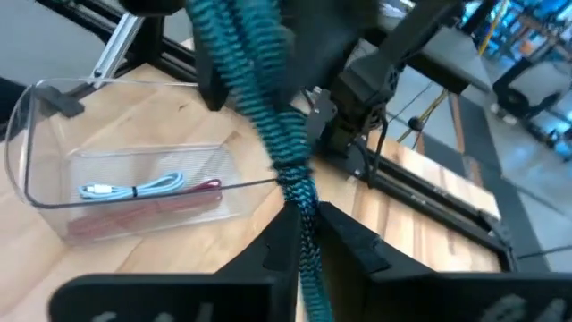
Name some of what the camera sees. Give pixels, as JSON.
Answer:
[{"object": "pale blue cable", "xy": [134, 190]}]

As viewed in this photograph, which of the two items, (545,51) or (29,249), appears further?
(545,51)

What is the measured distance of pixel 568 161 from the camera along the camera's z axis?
11.459 ft

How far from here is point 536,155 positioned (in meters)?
3.230

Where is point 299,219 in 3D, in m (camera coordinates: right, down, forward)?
(0.005, 0.017, 0.088)

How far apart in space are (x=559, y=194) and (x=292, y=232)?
3.826 m

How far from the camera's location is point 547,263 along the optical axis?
1.997 metres

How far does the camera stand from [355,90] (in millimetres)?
412

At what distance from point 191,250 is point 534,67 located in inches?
169.42

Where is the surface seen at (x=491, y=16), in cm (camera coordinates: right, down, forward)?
(73.0, -51.6, 101.1)

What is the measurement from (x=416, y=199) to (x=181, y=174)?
0.399 meters

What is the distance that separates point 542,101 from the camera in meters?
3.313

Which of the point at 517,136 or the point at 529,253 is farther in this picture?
the point at 517,136

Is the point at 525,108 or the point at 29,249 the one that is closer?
the point at 29,249

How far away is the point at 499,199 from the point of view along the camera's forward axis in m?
2.307

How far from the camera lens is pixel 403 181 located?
1.783 feet

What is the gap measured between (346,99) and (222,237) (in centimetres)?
26.0

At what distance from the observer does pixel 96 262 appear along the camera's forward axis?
0.285m
